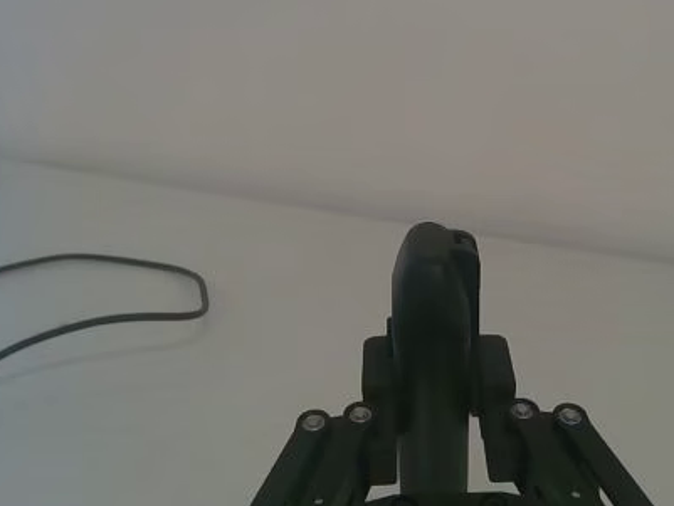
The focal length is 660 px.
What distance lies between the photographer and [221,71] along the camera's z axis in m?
0.62

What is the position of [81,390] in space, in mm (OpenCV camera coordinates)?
(-152, 82, 419)

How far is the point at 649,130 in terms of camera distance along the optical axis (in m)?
0.49

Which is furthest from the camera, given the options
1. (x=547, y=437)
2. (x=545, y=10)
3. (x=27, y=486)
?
(x=545, y=10)

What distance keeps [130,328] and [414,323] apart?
34.7 cm

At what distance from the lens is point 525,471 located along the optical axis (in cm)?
14.1

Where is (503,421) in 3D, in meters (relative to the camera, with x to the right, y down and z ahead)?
(0.039, 0.039, 0.152)

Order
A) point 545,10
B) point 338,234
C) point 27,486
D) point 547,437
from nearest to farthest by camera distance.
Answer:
point 547,437
point 27,486
point 545,10
point 338,234

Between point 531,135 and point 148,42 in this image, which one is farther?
point 148,42

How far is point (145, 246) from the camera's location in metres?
0.56

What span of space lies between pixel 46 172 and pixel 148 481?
1.436 ft

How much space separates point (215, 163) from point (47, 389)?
0.30 metres

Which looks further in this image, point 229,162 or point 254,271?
point 229,162

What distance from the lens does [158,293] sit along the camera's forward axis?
50.0cm

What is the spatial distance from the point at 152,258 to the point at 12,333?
114 millimetres

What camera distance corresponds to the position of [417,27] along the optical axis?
52.8cm

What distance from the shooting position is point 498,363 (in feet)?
0.53

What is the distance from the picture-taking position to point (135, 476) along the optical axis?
0.36 metres

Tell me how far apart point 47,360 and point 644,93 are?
1.517 ft

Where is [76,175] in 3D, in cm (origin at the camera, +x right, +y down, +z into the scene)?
(-25.9, -7.9, 68.8)

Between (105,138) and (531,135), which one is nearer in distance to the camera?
(531,135)

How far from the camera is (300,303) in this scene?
482 millimetres

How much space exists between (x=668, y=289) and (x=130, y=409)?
38.6 cm
